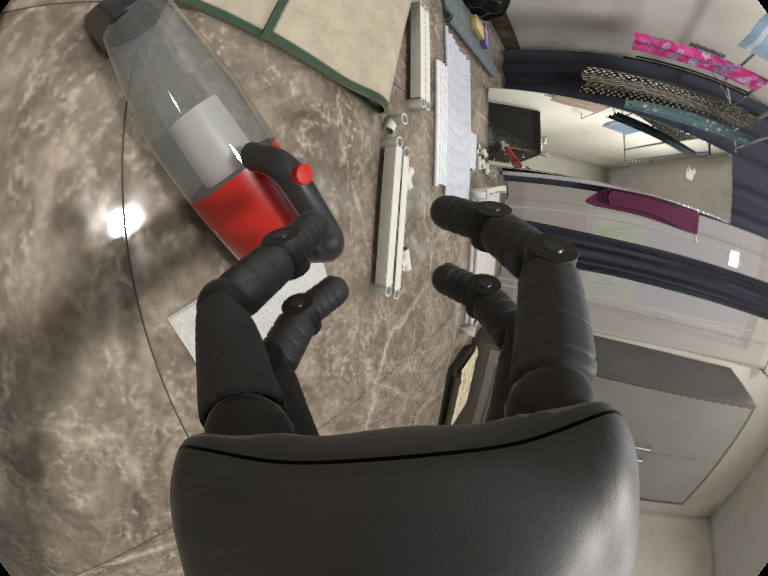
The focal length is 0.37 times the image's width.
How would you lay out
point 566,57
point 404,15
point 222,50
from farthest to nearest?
point 566,57
point 404,15
point 222,50

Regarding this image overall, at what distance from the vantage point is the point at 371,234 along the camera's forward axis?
526 millimetres

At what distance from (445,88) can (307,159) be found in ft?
1.75

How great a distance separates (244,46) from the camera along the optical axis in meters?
0.23

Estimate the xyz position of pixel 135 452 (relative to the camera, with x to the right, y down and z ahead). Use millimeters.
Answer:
(-299, 198, 207)

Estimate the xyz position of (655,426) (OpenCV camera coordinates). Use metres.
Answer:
(1.395, 0.712, 0.855)

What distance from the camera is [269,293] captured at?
9.1 centimetres

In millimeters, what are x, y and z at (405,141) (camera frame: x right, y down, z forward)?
(46, -315, 555)

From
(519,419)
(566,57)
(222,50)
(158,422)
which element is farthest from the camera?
(566,57)

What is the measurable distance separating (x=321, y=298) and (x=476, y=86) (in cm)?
114.1

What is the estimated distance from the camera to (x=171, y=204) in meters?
0.23

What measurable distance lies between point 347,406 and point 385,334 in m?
0.18

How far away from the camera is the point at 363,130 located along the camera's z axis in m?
0.44

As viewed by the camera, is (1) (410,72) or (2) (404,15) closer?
(2) (404,15)

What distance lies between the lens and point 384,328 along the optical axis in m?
0.64

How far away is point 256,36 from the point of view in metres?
0.23

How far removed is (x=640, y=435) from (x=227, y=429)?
5.868ft

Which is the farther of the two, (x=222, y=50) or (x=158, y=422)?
(x=158, y=422)

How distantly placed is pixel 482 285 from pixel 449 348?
102.1 cm

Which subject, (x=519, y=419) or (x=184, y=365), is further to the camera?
(x=184, y=365)

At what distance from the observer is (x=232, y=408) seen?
0.144 feet

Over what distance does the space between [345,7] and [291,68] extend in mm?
176

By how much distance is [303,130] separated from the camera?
34.4 cm
